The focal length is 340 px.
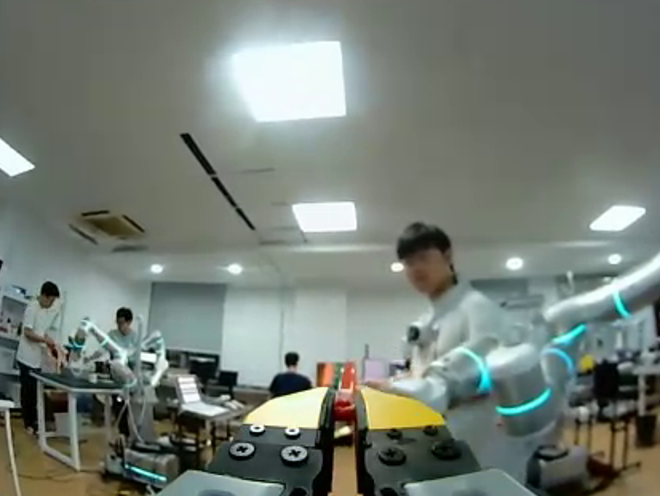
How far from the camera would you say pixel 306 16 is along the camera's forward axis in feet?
4.514

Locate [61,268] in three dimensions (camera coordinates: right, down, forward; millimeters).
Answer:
(-4025, 304, 3887)

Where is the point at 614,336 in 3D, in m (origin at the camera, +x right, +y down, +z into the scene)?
(4.352, 1.397, 3.723)

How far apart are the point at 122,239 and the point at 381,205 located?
340.9 cm

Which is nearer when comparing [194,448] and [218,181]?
[194,448]

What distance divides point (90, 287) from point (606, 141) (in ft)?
22.389

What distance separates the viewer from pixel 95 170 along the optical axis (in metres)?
2.522

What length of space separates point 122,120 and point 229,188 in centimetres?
119.7

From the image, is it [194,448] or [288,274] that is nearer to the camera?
[194,448]

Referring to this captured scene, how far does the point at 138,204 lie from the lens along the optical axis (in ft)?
10.344

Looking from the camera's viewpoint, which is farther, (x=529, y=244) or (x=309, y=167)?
(x=529, y=244)

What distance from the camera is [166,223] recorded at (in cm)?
359.9

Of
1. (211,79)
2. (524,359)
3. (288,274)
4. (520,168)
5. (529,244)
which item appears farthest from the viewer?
(288,274)

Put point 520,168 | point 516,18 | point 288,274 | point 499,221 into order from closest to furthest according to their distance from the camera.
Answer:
1. point 516,18
2. point 520,168
3. point 499,221
4. point 288,274

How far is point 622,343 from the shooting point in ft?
11.859

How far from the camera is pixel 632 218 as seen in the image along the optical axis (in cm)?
311.3

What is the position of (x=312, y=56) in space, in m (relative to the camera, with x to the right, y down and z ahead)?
(-0.104, -1.001, 1.578)

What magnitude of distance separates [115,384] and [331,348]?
3.215 metres

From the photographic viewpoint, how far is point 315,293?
210.01 inches

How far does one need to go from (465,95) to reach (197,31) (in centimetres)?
160.8

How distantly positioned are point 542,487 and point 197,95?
3.471 m

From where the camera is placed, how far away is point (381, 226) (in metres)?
3.709

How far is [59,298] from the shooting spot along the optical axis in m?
3.653
